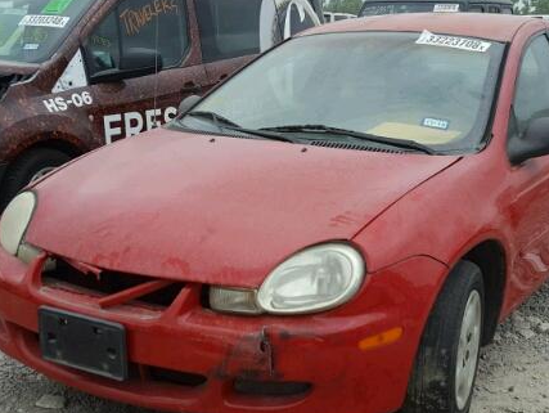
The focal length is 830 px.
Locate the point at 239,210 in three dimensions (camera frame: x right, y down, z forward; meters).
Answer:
(-0.12, 0.01, 2.77)

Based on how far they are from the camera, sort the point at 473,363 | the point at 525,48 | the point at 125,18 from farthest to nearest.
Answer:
the point at 125,18
the point at 525,48
the point at 473,363

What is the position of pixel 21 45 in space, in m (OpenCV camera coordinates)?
(-1.57, -0.99, 5.21)

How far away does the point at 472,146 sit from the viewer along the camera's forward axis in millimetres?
3234

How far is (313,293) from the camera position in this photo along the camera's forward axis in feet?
8.19

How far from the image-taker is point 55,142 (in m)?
5.06

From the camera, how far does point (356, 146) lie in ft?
10.8

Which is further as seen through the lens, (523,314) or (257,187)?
(523,314)

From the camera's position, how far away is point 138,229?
2.74m

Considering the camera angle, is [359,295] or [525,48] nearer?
[359,295]

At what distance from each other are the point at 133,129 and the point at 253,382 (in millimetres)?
3111

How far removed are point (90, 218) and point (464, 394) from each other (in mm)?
1487

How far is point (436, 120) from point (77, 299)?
1618mm

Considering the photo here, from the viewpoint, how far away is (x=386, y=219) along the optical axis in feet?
8.77

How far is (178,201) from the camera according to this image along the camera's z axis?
287 centimetres

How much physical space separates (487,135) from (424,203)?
661 millimetres

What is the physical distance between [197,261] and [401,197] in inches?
28.9

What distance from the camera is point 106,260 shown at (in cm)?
267

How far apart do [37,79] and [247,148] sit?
83.0 inches

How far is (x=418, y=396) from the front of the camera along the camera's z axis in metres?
2.79

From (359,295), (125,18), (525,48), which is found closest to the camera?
(359,295)

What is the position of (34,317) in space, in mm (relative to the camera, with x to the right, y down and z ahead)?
(-801, 369, 2787)

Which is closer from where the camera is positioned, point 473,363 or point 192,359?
point 192,359
